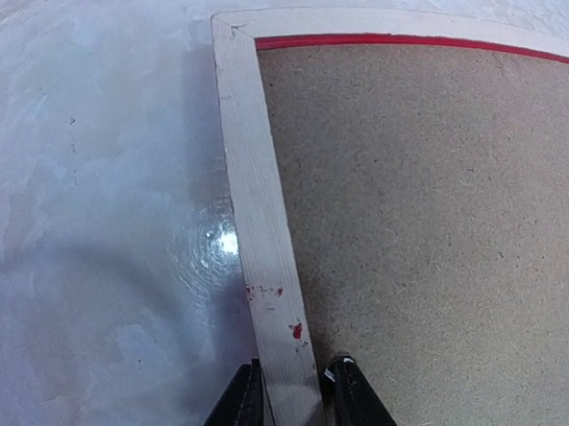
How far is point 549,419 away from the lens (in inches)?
3.99

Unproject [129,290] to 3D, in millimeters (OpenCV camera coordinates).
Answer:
(-54, 27, 107)

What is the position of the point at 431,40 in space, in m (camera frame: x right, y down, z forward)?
(0.069, -0.082, 0.136)

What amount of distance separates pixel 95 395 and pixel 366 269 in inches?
4.26

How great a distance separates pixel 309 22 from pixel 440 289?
11.9 cm

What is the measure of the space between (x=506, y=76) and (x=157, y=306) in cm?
19.0

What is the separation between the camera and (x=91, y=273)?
10.7 cm

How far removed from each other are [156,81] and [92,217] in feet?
0.196

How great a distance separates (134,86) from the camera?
4.87 inches

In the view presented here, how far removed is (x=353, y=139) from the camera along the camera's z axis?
122mm

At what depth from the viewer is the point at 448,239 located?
0.382 feet

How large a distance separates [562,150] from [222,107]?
6.52 inches

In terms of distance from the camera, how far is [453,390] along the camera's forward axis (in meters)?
0.104

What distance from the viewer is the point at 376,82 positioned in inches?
5.10

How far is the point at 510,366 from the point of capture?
0.349ft

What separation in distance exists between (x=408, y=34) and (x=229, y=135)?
0.316 feet

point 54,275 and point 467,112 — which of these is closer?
point 54,275

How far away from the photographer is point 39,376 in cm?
9.6

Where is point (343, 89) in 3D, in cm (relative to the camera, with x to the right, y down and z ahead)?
(2.3, -4.9, 12.7)

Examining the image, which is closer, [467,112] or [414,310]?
[414,310]
